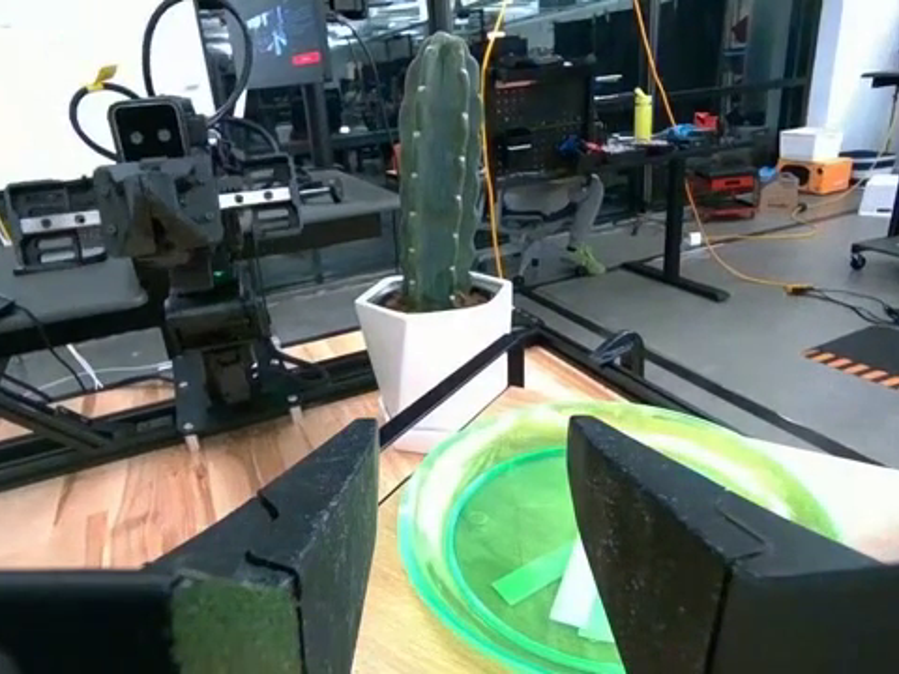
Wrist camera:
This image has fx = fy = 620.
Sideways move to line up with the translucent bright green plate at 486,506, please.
About 0.016 meters to the right.

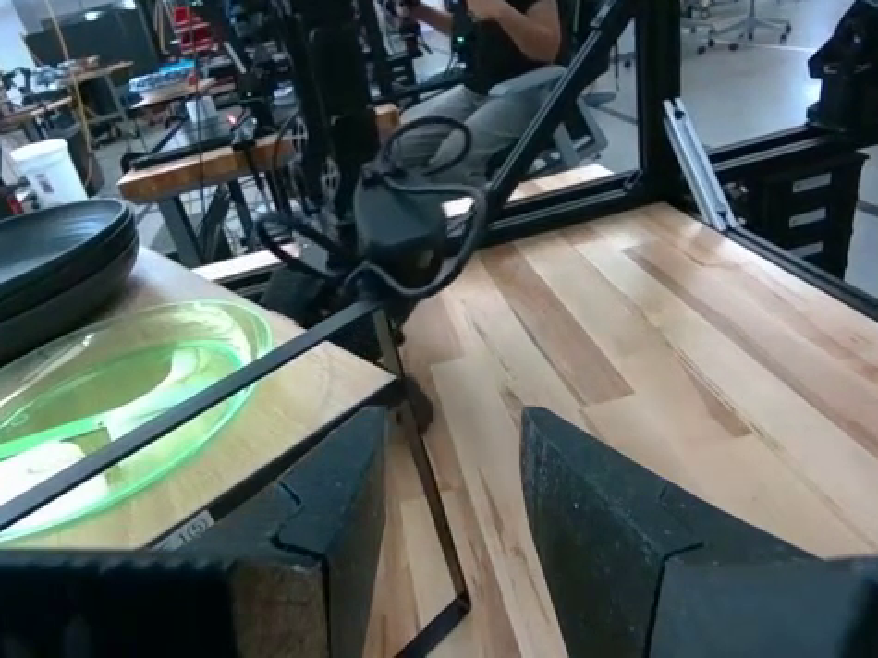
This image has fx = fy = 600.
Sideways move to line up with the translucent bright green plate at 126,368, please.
About 0.147 meters to the left.

